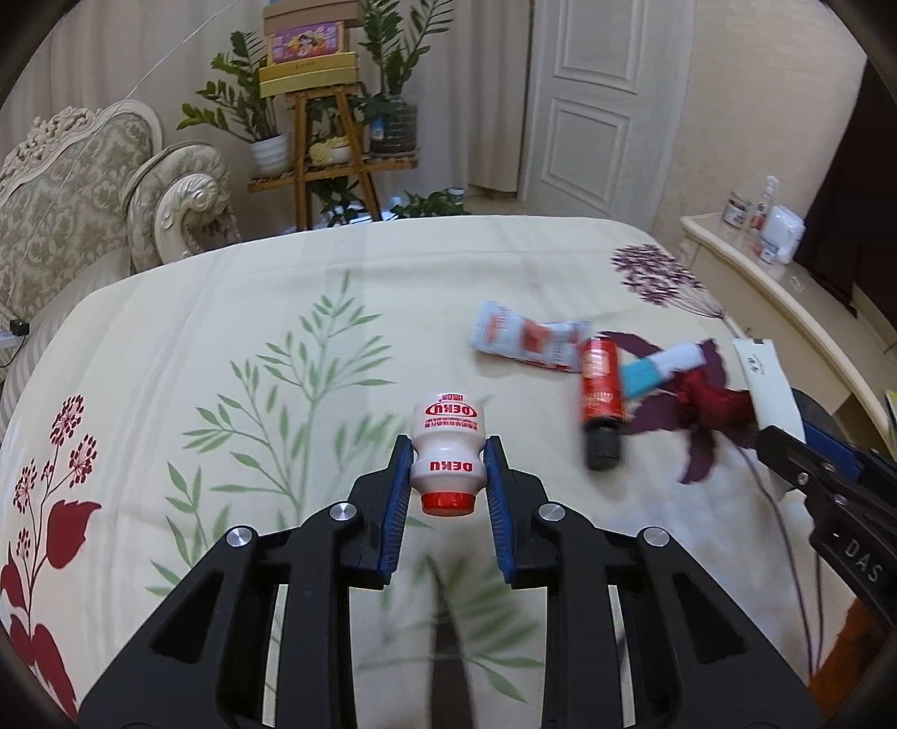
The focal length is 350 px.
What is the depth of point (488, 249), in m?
0.289
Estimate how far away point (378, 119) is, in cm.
87.6
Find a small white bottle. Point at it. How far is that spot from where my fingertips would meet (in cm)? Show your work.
Where the fingertips would meet: at (449, 452), depth ≈ 13.1 cm
Small white bottle: at (447, 449), depth ≈ 10.4 cm
Ahead = object depth - fingertip depth = 10.4 - 13.1 = -2.7 cm
Right of the fingertips ≈ 0.0 cm
Down from the fingertips ≈ -0.8 cm
Straight-line distance = √(ahead² + right² + down²) = √((-2.7)² + 0.0² + (-0.8)²) = 2.8 cm
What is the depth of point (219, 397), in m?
0.174
